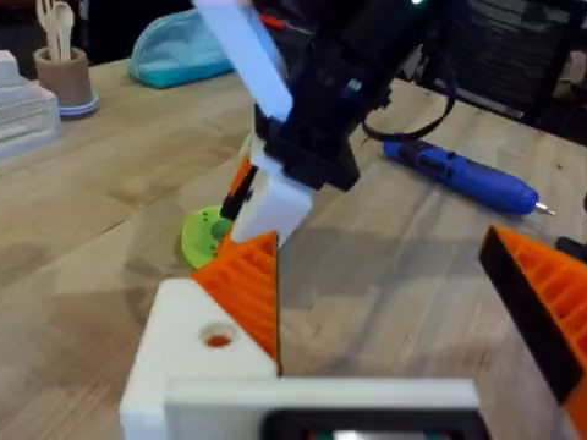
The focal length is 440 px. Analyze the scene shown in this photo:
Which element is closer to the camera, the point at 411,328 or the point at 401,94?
the point at 411,328

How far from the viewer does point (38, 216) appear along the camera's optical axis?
0.40 meters

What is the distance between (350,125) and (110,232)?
0.809 feet

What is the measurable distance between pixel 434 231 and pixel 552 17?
143.9 centimetres

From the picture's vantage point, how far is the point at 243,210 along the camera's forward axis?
30.7 cm

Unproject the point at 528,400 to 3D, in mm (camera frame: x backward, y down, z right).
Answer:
(-353, 140, 182)

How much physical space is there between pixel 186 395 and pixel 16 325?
264mm

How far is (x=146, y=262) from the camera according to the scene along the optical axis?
38.1 cm

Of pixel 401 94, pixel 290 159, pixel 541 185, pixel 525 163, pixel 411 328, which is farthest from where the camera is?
pixel 401 94

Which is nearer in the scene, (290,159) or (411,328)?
(290,159)

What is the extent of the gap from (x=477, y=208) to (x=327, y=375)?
1.145 feet

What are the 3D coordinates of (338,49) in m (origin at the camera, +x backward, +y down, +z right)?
(-0.254, -0.096, 0.025)

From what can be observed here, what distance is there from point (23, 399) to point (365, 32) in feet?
0.97

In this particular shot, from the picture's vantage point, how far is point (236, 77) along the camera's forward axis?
0.77 meters

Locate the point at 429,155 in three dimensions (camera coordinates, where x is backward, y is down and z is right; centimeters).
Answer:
(-59.1, -8.4, 17.7)

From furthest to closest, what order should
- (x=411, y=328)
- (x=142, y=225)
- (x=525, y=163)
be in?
(x=525, y=163) > (x=142, y=225) > (x=411, y=328)

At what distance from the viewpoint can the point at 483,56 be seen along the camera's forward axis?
172.3cm

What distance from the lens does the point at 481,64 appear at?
68.57 inches

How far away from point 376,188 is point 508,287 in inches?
16.11

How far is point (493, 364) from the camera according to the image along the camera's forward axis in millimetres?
374

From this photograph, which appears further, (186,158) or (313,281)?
(186,158)

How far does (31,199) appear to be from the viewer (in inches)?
16.29

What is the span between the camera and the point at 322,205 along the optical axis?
0.51 metres
